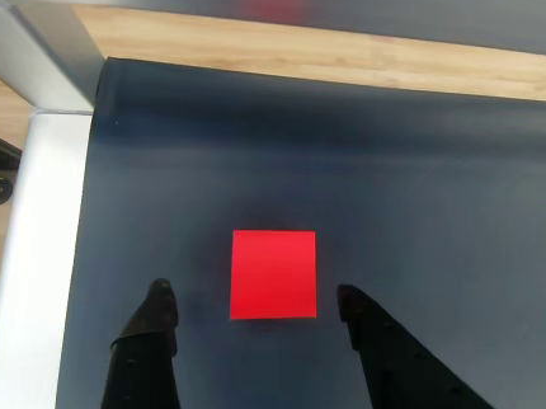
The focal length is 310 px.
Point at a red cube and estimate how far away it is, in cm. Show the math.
Pixel: (274, 274)
Edge pixels: (273, 230), (273, 318)
Size in pixels = 318 - 230 = 88 px
Physical size ≈ 3.0 cm
Depth = focal length × physical size / size in pixels = 310 × 3.0 / 88 = 10.6 cm
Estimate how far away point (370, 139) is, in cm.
16.2
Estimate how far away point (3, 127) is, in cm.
91.8
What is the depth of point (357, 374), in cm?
13.7
